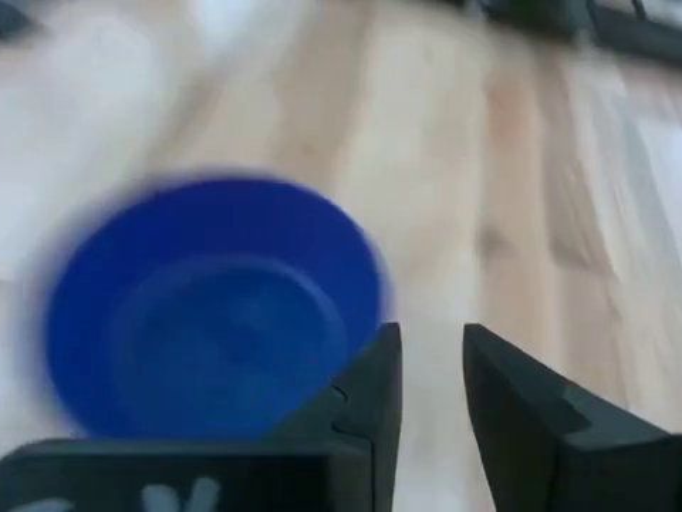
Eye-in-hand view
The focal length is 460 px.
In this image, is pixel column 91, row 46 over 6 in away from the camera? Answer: Yes
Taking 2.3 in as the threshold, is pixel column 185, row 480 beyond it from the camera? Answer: No
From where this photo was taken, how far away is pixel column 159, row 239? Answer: 8.0 in, roughly.
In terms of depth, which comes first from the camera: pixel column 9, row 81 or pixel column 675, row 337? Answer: Pixel column 675, row 337 is closer to the camera.
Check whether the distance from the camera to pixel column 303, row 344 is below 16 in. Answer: Yes
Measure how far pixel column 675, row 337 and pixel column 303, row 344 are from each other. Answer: I get 7.6 in.
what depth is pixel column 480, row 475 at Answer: 6.9 in from the camera.
